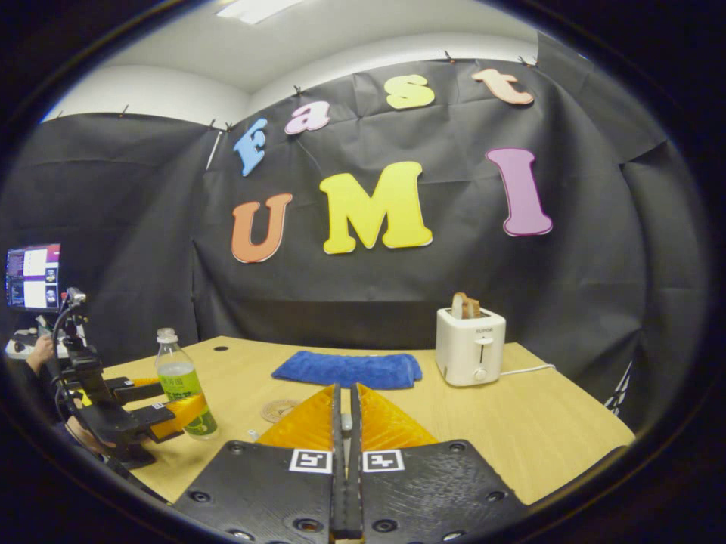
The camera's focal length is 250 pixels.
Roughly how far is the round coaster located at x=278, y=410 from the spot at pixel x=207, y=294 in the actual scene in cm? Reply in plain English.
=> My estimate is 86.7 cm.
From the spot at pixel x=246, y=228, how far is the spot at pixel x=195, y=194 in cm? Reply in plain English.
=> 47.7 cm
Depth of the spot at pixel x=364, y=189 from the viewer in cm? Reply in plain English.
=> 75.0 cm from the camera.
